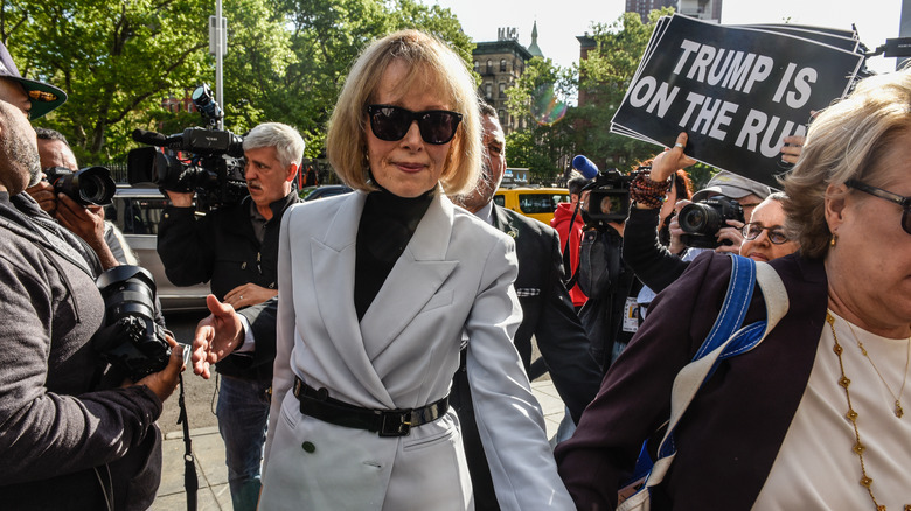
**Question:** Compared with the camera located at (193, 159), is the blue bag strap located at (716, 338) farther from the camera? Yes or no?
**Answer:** no

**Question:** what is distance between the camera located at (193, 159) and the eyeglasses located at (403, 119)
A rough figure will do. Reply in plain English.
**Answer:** That's roughly 110cm.

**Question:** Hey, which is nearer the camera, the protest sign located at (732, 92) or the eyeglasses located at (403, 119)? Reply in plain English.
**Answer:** That's the eyeglasses.

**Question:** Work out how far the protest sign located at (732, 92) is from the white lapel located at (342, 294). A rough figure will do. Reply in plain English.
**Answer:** Roughly 121cm in a straight line.

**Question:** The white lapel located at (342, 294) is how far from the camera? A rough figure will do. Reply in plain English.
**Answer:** Looks like 116cm.

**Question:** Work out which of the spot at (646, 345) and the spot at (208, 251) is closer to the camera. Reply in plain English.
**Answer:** The spot at (646, 345).

